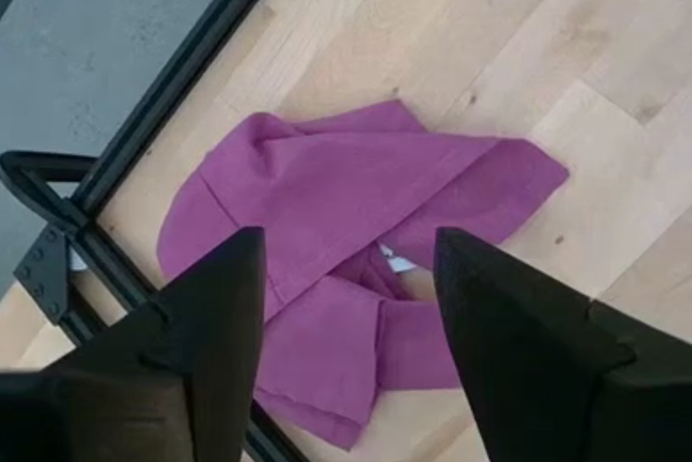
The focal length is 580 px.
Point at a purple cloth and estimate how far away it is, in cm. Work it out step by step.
Location: (350, 181)
Endpoints: (260, 400), (409, 113)
Apparent size = sqrt((409 - 260)**2 + (400 - 113)**2) = 323 px
Real size ~ 21.8 cm
Distance = focal length * real size / apparent size = 580 * 21.8 / 323 = 39.1 cm
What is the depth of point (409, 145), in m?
0.355
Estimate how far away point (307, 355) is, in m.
0.368
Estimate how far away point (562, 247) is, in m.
0.350
